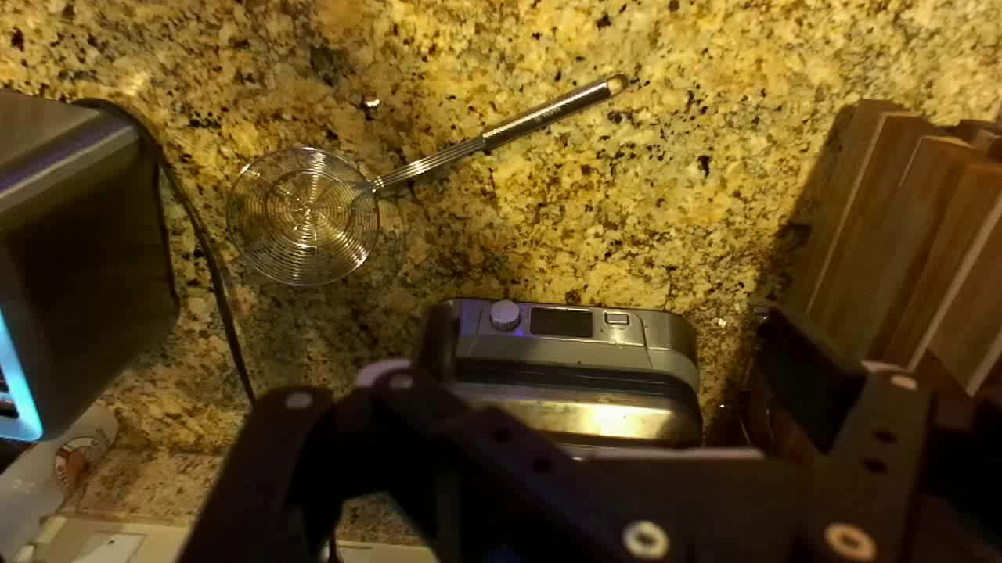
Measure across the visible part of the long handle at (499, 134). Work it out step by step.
Physical size ≈ 26.4 cm
Edges: (373, 190), (626, 78)
Apparent size = √((626 − 373)² + (190 − 78)²) = 277 px
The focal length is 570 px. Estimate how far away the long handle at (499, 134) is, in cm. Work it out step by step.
Depth = focal length × physical size / apparent size = 570 × 26.4 / 277 = 54.3 cm
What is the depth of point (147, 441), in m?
0.828
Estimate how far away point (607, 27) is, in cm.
48.4
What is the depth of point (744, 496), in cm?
8.7
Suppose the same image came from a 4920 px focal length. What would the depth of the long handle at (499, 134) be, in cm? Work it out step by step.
Depth = focal length × physical size / apparent size = 4920 × 26.4 / 277 = 468.9 cm
